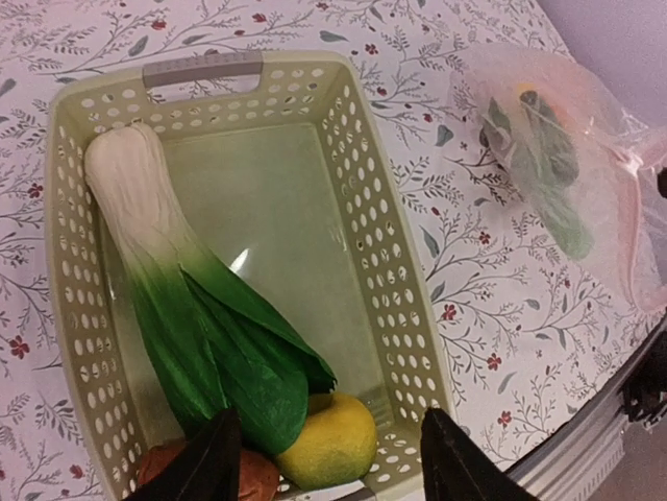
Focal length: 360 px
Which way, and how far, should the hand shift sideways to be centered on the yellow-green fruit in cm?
Right 0.2 cm.
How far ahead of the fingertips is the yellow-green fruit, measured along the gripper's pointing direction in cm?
5.0 cm.
